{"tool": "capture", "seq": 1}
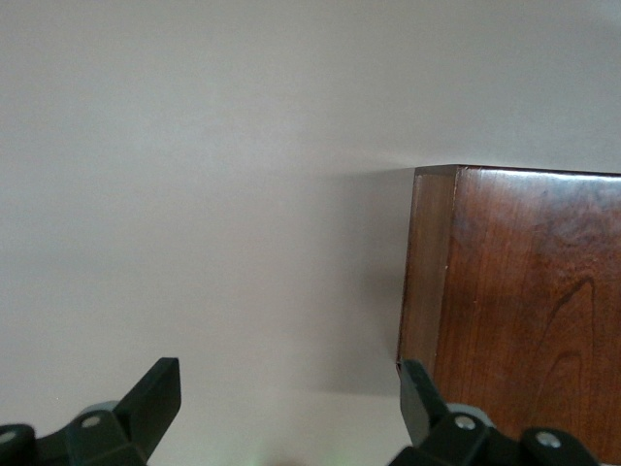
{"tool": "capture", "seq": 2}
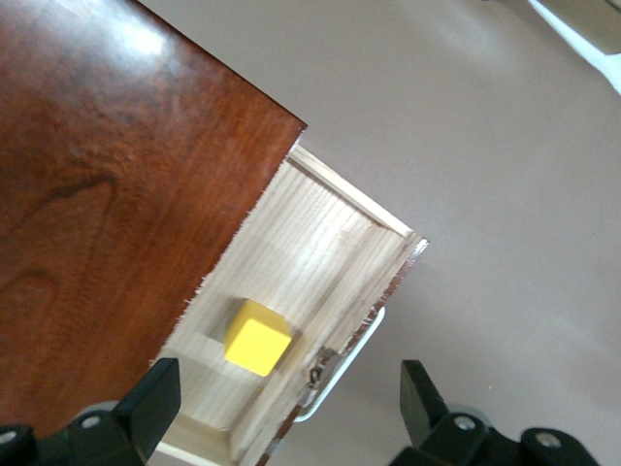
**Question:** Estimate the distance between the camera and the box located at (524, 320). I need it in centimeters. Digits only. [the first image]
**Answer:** 42.9

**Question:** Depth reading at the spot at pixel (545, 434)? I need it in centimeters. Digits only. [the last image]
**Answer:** 9.7

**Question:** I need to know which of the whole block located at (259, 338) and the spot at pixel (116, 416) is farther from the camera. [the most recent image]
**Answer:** whole block located at (259, 338)

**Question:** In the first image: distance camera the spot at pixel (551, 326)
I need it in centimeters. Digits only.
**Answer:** 42.8

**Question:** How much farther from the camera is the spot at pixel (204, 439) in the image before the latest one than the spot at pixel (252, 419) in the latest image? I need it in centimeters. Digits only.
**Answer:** 31.0

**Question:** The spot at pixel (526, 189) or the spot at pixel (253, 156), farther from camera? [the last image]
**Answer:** spot at pixel (526, 189)

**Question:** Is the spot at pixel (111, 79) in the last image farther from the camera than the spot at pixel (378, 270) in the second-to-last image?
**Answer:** Nope

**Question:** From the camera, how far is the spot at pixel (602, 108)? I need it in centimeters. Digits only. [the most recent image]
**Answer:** 56.7

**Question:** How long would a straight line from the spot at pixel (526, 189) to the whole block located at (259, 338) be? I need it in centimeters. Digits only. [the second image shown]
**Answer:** 46.6

